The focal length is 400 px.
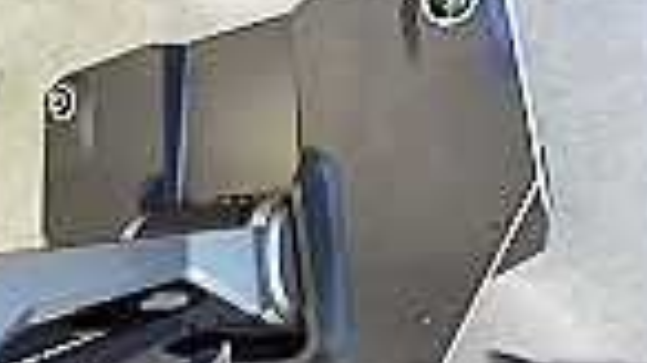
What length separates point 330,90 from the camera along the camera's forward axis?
0.440 metres

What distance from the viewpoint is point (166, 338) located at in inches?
10.78

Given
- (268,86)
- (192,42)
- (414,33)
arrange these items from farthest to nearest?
(192,42), (268,86), (414,33)

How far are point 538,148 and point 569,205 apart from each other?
0.959ft

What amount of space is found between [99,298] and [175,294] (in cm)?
11.5

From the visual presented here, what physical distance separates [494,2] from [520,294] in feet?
1.442

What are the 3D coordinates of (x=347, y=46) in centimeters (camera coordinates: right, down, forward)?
(2.6, -14.9, 44.0)

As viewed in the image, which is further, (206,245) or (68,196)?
(68,196)

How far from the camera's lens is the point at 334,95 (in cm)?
43.8

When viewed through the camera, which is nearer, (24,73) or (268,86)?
(268,86)

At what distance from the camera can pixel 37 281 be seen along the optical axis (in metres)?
0.189

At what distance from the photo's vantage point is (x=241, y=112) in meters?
0.529

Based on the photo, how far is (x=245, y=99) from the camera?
1.742 feet

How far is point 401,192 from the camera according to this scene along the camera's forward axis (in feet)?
1.332

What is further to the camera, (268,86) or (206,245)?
(268,86)

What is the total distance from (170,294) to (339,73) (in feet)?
0.921

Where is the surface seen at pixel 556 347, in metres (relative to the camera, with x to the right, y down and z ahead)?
(0.346, 0.248, 0.616)

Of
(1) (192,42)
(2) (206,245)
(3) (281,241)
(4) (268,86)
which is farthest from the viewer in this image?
(1) (192,42)

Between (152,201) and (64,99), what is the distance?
22.1 centimetres

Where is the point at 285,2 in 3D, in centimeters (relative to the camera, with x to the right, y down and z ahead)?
(-7.1, -34.0, 74.9)

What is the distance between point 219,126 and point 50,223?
0.296 m

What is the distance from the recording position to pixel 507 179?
0.383 metres

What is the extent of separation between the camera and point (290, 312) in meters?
0.373
